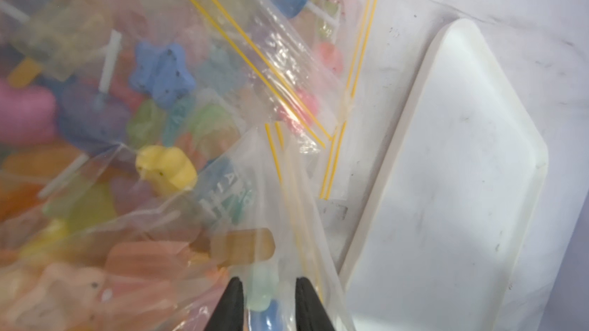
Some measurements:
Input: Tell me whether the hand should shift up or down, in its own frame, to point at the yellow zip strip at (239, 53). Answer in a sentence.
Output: In the tool frame, the vertical direction toward the yellow zip strip at (239, 53) is up.
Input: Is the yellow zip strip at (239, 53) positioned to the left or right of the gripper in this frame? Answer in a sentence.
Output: Horizontally, the yellow zip strip at (239, 53) is offset from the gripper to the left.
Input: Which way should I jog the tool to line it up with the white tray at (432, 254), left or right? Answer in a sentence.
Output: From the hand's current position, the white tray at (432, 254) is to the right.
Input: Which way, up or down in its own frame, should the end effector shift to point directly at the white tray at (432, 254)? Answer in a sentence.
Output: To aim directly at the white tray at (432, 254), the end effector must shift, in its own frame, down.
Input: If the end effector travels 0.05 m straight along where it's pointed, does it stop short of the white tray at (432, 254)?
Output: yes
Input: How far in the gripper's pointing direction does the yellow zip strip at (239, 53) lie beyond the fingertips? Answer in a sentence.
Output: In the pointing direction, the distance still to close between the jaws and the yellow zip strip at (239, 53) is 1.9 in.
